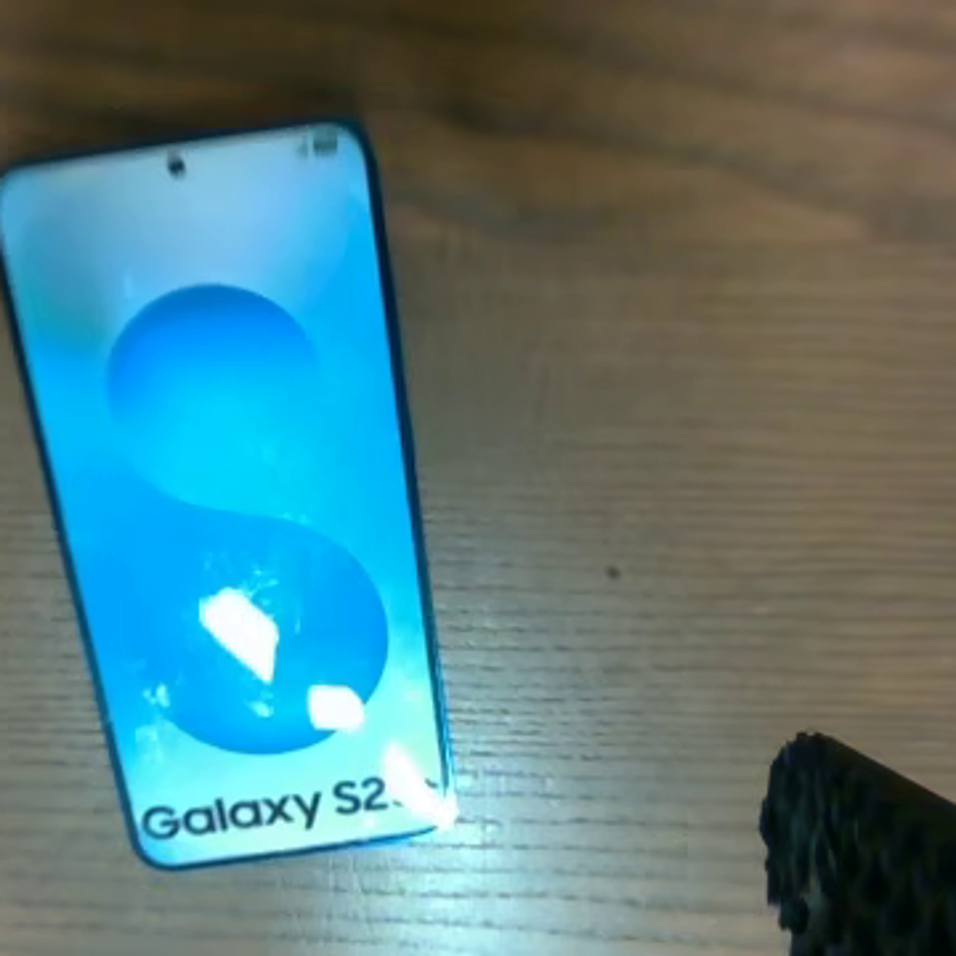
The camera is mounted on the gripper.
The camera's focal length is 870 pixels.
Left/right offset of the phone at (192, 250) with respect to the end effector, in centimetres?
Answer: My estimate is 3.0 centimetres to the left.
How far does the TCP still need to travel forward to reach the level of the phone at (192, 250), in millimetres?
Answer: About 97 millimetres, forward only.
